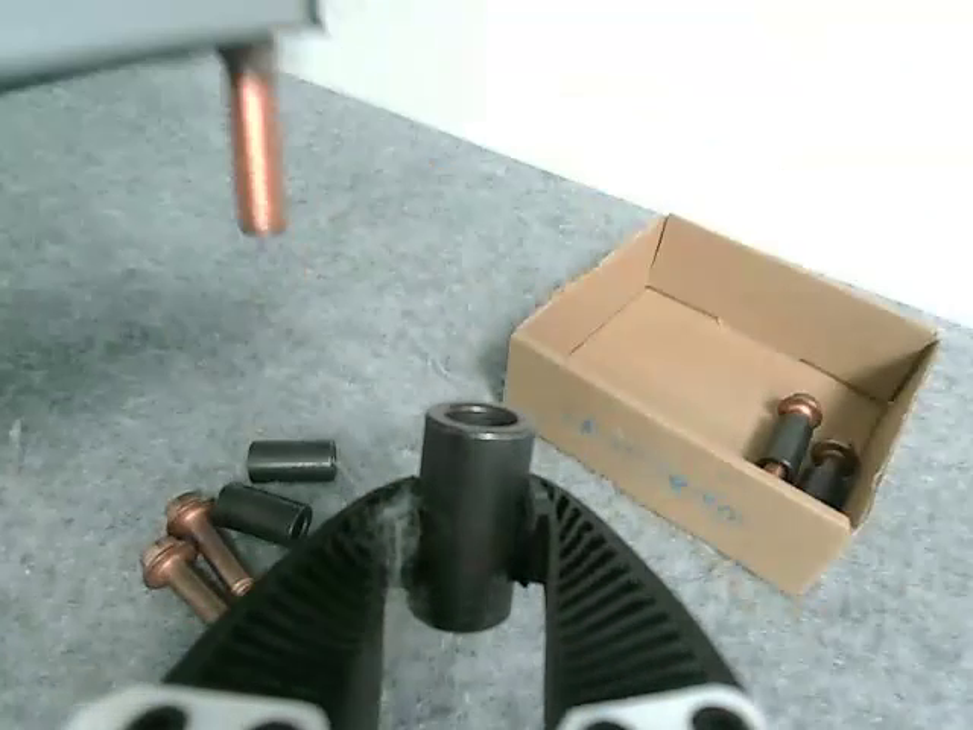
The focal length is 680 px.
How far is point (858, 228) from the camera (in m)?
0.441
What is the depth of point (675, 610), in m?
0.088
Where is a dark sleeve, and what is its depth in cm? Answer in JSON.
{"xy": [473, 510], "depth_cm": 11.0}
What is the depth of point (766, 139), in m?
0.440
